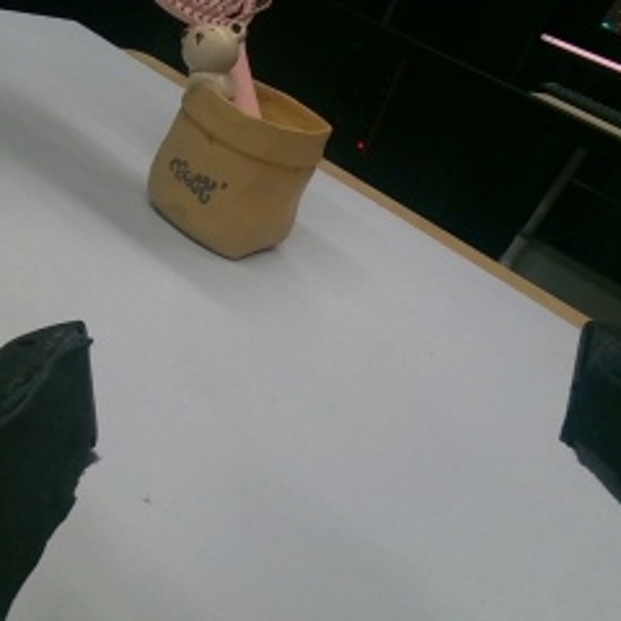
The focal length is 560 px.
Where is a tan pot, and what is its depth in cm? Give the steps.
Position in the image: (234, 166)
Edge pixels: (168, 134), (299, 197)
Size in pixels = √((299 − 168)² + (197 − 134)²) = 145 px
Actual size ≈ 7.6 cm
Depth = focal length × actual size / size in pixels = 560 × 7.6 / 145 = 29.4 cm
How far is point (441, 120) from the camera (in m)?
1.710
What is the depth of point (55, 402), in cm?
7.6
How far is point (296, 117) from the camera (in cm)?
31.4
